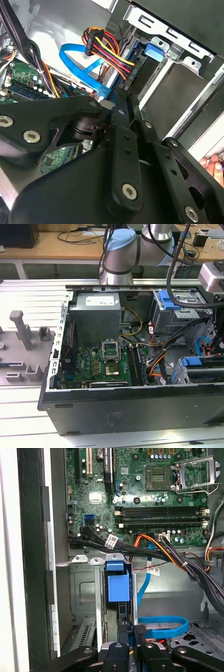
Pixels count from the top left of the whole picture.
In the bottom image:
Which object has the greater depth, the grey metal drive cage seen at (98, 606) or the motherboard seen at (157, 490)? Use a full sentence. Out of the grey metal drive cage seen at (98, 606) and the motherboard seen at (157, 490), the one further from the camera is the motherboard.
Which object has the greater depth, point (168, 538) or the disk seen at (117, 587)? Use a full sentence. Out of point (168, 538) and the disk seen at (117, 587), the one further from the camera is point (168, 538).
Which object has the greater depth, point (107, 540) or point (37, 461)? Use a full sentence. Out of point (107, 540) and point (37, 461), the one further from the camera is point (107, 540).
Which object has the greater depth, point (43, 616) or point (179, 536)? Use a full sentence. Out of point (43, 616) and point (179, 536), the one further from the camera is point (179, 536).
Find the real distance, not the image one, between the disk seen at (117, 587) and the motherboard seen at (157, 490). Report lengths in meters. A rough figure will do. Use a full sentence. distance from the disk seen at (117, 587) to the motherboard seen at (157, 490) is roughly 0.21 meters
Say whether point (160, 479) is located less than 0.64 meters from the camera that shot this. Yes
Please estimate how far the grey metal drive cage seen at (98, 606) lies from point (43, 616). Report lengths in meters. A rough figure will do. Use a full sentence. Point (43, 616) lies at a distance from the grey metal drive cage seen at (98, 606) of about 0.05 meters.
